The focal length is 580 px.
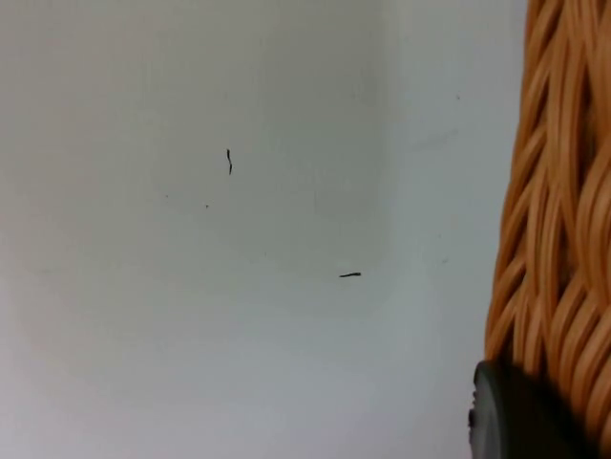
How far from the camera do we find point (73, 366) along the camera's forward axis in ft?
1.022

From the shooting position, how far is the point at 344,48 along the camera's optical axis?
13.02 inches

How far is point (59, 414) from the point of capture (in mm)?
313

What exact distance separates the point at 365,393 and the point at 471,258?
113 millimetres

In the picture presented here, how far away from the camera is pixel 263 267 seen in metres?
0.339

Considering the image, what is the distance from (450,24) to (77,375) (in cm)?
29.0

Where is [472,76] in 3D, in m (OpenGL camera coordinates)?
(0.101, 0.101, -0.364)

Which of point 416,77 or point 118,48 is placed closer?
point 118,48

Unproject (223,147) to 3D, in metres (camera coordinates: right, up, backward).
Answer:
(-0.046, 0.050, -0.318)

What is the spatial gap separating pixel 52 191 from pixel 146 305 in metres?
0.076

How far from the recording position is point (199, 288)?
1.075ft

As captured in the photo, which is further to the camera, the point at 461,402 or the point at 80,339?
the point at 461,402

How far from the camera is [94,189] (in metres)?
0.299

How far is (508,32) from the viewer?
0.368 meters

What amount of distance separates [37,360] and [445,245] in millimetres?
247

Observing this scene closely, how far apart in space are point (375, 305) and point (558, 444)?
278 mm

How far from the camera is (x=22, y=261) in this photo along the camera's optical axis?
0.293 meters

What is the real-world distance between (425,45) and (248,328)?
0.197 m

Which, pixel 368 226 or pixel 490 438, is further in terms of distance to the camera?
pixel 368 226

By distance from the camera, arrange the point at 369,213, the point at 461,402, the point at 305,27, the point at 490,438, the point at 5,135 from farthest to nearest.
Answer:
the point at 461,402
the point at 369,213
the point at 305,27
the point at 5,135
the point at 490,438

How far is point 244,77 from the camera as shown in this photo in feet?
1.033

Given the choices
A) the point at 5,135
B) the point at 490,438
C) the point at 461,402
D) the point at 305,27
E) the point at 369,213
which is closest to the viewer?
the point at 490,438

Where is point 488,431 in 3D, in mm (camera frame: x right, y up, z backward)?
(30, -32, -100)
